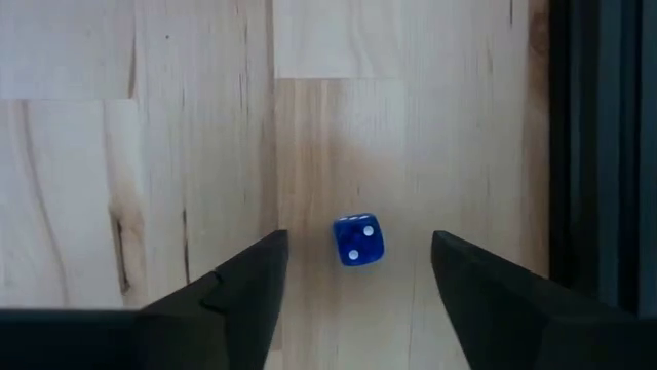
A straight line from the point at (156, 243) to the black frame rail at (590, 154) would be 141 millimetres long.
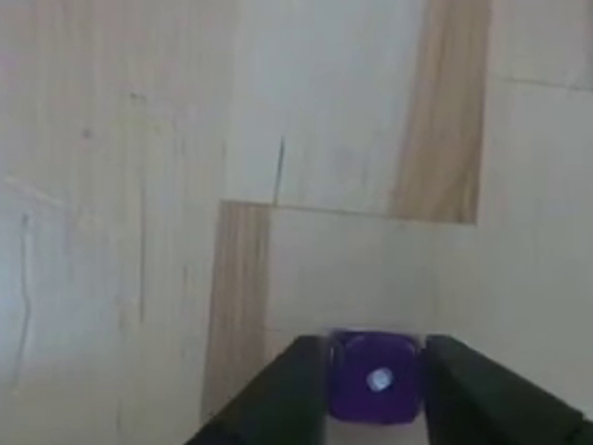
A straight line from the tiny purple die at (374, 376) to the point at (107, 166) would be 54 millimetres long.
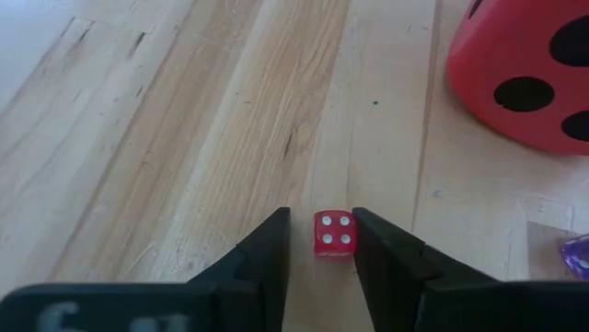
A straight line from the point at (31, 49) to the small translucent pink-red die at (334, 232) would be 156 millimetres long.
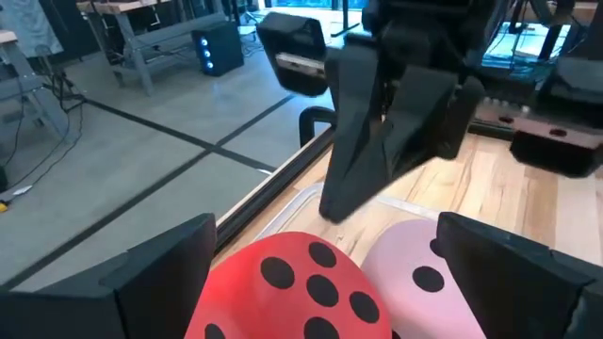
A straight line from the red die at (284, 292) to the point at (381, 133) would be 82 millimetres long.
